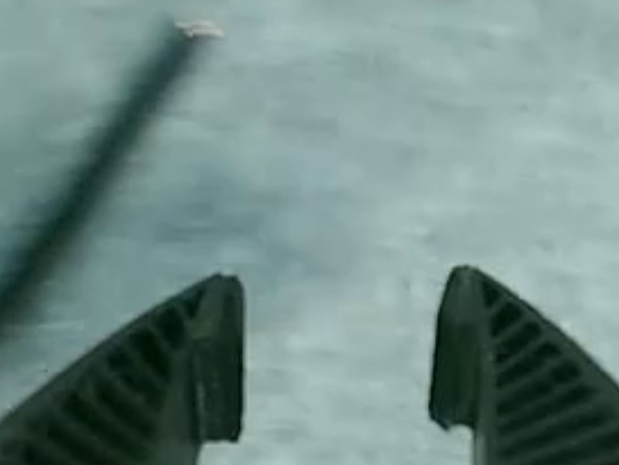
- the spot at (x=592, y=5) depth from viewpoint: 14.9cm
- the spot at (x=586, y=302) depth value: 15.7cm
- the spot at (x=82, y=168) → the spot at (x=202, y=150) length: 1.8cm
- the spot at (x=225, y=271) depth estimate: 15.2cm
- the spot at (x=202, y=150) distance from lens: 14.9cm
